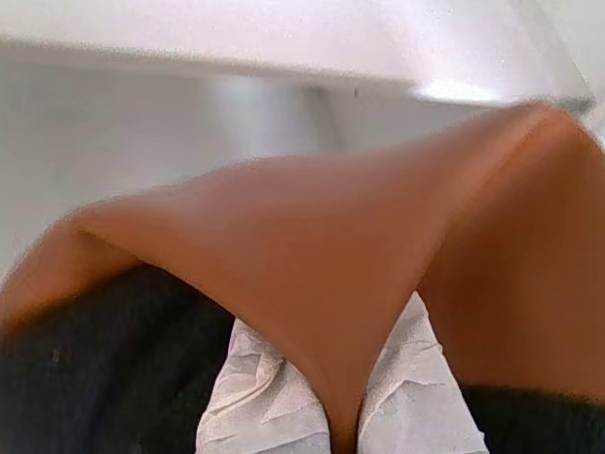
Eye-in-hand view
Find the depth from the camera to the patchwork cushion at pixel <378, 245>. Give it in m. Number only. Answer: 0.110
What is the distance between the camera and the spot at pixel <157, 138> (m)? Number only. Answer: 1.096
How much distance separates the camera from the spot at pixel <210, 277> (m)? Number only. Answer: 0.111
